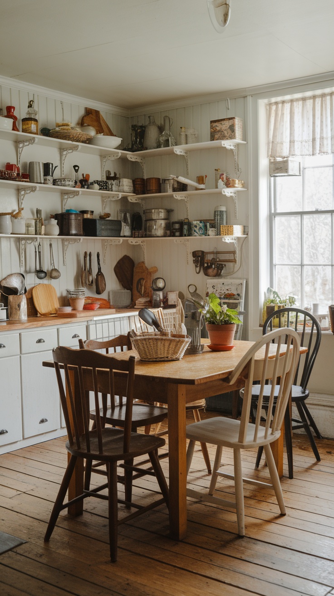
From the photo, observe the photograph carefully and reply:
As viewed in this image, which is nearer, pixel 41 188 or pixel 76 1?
pixel 76 1

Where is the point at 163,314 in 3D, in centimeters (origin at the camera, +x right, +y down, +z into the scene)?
(-3, 13, 443)

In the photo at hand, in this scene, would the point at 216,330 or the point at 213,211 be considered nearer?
the point at 216,330

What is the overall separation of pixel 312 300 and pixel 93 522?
2.75 metres

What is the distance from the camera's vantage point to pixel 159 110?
5453 mm

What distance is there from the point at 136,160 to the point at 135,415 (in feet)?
10.3

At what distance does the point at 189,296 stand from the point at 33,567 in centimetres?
330

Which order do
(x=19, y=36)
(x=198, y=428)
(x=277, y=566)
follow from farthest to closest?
(x=19, y=36)
(x=198, y=428)
(x=277, y=566)

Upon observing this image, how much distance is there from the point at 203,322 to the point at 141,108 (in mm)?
2257

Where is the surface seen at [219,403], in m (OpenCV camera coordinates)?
(0.45, 0.91, 4.91)

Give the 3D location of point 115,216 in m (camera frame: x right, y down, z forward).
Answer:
(-0.51, -0.80, 5.59)

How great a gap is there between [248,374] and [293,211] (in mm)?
2646

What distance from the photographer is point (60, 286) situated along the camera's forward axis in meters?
4.94

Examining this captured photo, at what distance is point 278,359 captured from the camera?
108 inches

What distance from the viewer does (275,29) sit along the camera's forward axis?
3600 mm

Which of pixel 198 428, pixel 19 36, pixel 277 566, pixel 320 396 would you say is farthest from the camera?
pixel 320 396

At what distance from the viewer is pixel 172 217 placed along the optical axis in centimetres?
550

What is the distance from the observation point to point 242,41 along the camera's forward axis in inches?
149

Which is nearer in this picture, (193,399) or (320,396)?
(193,399)

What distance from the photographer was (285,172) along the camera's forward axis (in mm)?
4797

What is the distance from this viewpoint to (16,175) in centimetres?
434

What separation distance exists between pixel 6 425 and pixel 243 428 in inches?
78.5

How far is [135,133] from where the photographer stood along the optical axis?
5.47 m
